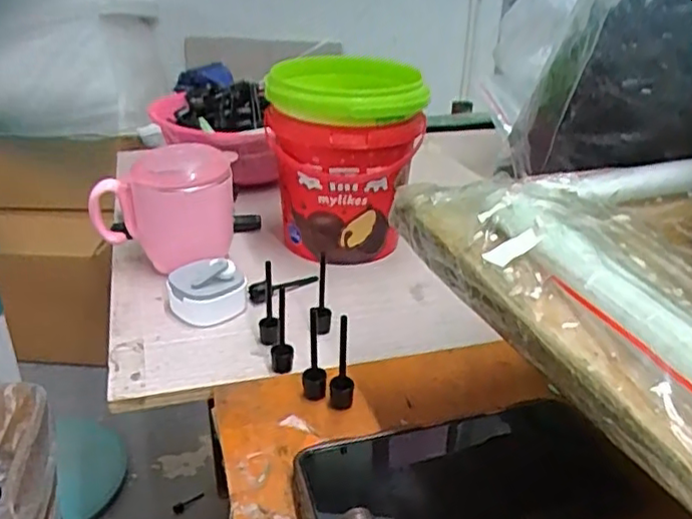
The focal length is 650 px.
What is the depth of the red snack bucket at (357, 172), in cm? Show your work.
Opposite edges: (346, 56), (346, 265)
Actual span: about 18.1 cm
Span in the image = 265 - 56 = 209 px
Distance from the camera = focal length * actual span / span in the image = 650 * 18.1 / 209 = 56.3 cm
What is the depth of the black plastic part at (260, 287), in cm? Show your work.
Opposite edges: (249, 301), (315, 275)
Actual span: about 5.7 cm
Span in the image = sqrt((315 - 249)^2 + (301 - 275)^2) = 71 px
Distance from the camera = focal length * actual span / span in the image = 650 * 5.7 / 71 = 52.2 cm
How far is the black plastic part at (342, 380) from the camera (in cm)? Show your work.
Opposite edges: (341, 315), (341, 410)
Actual span: about 5.7 cm
Span in the image = 410 - 315 = 95 px
Distance from the camera = focal length * actual span / span in the image = 650 * 5.7 / 95 = 39.0 cm
